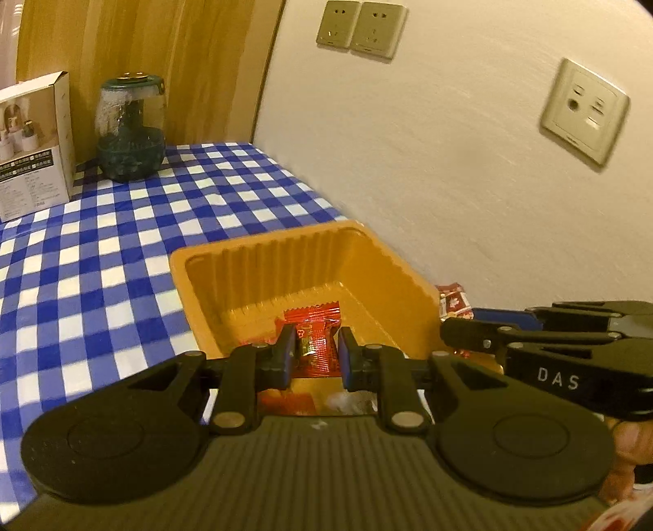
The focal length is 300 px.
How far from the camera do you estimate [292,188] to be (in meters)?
0.507

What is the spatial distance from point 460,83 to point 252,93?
1.439 ft

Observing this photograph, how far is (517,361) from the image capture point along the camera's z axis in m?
0.109

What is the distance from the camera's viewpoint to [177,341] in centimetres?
24.0

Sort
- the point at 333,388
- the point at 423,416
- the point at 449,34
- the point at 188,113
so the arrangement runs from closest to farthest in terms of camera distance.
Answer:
the point at 423,416
the point at 333,388
the point at 449,34
the point at 188,113

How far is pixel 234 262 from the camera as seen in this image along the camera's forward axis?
0.263m

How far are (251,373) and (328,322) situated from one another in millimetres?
80

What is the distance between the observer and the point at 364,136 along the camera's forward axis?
41.6 cm

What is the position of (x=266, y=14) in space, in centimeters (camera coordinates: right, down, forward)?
(-10.1, -47.9, 45.5)

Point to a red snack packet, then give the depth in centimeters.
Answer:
(312, 341), 15.1 centimeters

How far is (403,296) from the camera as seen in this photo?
29.3 cm

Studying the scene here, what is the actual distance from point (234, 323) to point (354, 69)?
38.9cm

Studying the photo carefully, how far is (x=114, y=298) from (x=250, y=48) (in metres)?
0.520

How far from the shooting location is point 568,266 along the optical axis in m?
0.239

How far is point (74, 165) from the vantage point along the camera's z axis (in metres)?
0.388

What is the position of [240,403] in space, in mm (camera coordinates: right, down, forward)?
(-19, 35, 66)

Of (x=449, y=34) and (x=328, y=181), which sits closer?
(x=449, y=34)

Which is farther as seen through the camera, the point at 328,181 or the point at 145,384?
the point at 328,181
